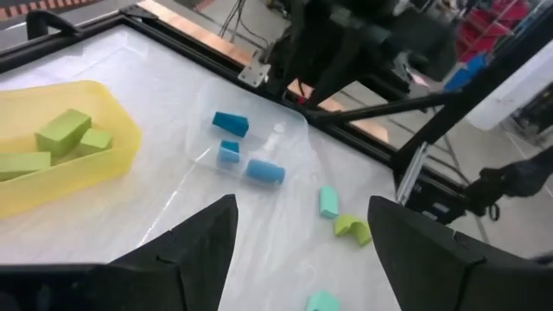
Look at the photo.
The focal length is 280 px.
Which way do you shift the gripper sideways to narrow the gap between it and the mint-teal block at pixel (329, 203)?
right
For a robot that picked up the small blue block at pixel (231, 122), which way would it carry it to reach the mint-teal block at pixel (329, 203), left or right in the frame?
right
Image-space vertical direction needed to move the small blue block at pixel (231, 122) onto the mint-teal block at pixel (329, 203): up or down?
down
